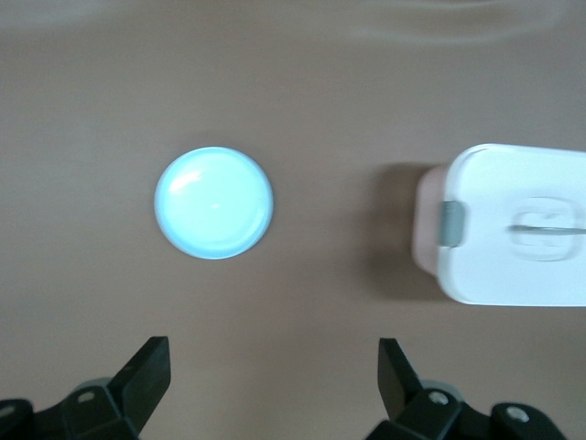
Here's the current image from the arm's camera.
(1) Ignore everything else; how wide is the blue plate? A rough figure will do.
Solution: 19 cm
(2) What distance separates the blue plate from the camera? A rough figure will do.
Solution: 60 cm
